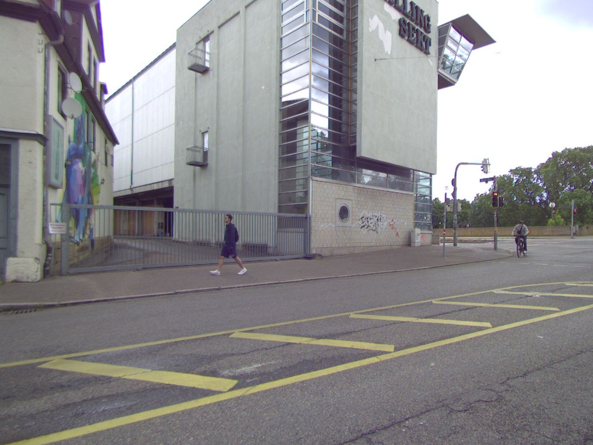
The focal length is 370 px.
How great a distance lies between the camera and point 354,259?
50.9 ft

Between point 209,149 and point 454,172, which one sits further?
point 454,172

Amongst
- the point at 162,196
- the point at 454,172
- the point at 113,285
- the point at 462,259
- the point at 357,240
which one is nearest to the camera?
the point at 113,285

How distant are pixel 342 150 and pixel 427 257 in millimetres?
7531

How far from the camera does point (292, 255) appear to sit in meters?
17.3

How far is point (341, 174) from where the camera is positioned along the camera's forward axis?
19565 millimetres

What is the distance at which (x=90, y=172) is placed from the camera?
17417mm

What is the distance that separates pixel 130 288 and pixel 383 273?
278 inches

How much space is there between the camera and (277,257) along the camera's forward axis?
15965 mm

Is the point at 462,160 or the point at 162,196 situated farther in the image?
the point at 162,196

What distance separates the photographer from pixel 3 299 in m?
7.45

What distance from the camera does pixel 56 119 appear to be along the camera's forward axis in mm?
11809

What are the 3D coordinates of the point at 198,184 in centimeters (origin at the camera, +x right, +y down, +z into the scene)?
(-664, -250, 2533)

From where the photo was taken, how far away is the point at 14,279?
948 cm

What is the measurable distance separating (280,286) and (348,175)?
1177cm

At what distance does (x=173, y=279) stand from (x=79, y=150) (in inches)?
340

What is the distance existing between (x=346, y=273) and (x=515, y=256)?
8630 mm

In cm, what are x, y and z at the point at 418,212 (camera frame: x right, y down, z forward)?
(825, -61, 2448)

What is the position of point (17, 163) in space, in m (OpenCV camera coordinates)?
(-7.05, -1.43, 9.64)

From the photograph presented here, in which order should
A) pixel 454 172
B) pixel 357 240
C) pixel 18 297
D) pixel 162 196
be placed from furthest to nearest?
pixel 162 196
pixel 454 172
pixel 357 240
pixel 18 297

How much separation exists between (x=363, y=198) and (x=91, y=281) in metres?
14.4

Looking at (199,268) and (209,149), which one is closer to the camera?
(199,268)

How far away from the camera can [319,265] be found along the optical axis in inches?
536
